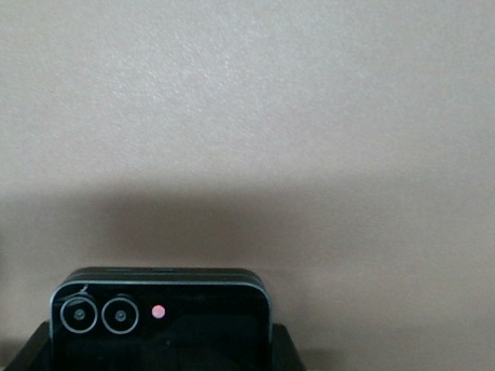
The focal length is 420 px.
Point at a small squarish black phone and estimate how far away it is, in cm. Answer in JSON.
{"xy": [161, 349], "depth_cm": 13.2}
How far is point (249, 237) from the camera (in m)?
0.145
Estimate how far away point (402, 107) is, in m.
0.140
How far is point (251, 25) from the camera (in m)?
0.139
